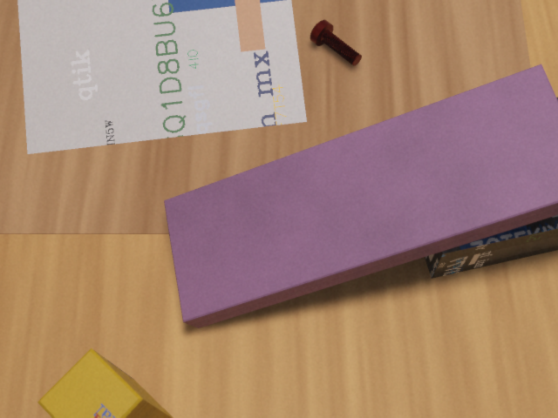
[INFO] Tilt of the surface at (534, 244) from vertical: 0°
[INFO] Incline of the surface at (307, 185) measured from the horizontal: 17°
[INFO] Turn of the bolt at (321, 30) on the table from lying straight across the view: 45°
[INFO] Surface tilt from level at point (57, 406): 0°
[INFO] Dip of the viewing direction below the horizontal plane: 66°
